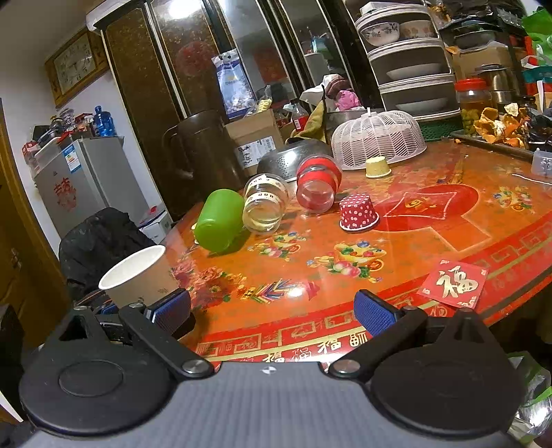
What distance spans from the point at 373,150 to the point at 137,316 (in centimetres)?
47.6

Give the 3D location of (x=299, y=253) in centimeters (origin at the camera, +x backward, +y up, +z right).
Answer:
(-28.7, -2.6, 3.0)

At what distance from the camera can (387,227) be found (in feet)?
0.88

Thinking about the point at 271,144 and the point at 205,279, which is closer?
the point at 205,279

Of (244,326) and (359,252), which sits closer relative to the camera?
(244,326)

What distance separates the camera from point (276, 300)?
8.96 inches

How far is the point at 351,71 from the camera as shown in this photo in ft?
3.64

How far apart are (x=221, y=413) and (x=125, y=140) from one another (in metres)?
2.12

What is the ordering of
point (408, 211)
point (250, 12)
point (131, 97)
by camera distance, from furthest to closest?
1. point (131, 97)
2. point (250, 12)
3. point (408, 211)

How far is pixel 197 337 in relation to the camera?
0.700ft

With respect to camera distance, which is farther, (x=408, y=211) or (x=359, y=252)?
(x=408, y=211)

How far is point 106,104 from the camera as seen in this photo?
5.009 ft

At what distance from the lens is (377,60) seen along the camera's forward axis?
0.53m

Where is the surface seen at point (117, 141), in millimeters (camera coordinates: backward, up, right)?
(-1594, 673, -1181)

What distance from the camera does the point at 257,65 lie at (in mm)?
1098

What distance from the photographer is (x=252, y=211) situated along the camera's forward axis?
1.138 ft

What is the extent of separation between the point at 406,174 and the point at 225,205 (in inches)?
11.99

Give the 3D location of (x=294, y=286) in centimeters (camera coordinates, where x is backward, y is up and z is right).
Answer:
(-23.7, -5.3, 1.9)

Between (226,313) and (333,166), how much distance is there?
10.15 inches

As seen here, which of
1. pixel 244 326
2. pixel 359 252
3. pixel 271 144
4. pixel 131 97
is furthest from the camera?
pixel 131 97

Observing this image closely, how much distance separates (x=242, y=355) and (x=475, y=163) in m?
0.45

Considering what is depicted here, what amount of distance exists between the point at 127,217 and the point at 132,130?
0.50 meters

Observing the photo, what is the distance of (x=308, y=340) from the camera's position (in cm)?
17.3
